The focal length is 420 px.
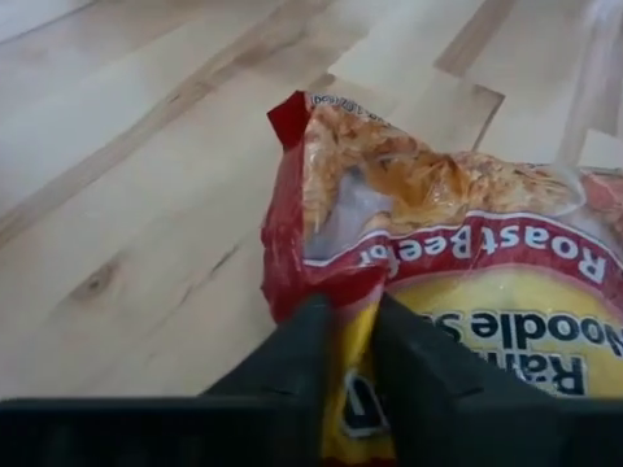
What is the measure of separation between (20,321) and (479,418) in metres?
0.13

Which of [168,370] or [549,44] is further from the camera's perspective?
[549,44]

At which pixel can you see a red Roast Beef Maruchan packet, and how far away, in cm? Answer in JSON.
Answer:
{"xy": [476, 247], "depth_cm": 9.8}

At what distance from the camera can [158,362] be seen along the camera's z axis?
0.390 ft

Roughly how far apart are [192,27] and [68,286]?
6.63 inches

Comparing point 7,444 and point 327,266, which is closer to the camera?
point 7,444

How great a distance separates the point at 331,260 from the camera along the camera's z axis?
9.7cm

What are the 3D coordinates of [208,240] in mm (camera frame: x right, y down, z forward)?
(-36, 3, 147)

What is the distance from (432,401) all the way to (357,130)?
0.07m

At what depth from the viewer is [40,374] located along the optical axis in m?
0.11

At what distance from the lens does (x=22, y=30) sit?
21.8 centimetres

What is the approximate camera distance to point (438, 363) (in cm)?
6.8

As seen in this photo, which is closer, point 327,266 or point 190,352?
point 327,266

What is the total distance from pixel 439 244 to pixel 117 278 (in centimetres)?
10.0

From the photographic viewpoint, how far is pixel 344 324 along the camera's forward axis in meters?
0.09

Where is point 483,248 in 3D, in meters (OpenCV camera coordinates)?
(0.040, 0.003, 0.098)

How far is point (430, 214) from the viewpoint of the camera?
0.339 ft

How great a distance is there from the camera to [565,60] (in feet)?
0.83
